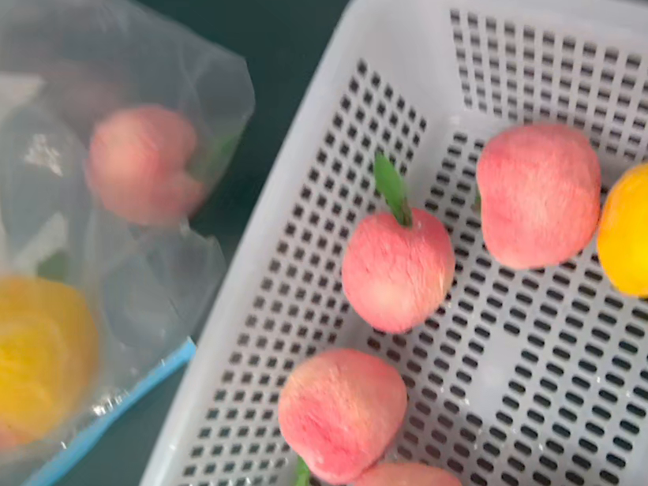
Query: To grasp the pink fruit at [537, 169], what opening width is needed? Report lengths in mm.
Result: 61
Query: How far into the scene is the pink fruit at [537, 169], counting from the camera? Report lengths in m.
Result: 0.269
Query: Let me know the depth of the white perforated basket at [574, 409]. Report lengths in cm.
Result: 31.2
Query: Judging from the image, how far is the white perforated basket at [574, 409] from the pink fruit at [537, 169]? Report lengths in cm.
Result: 13.7
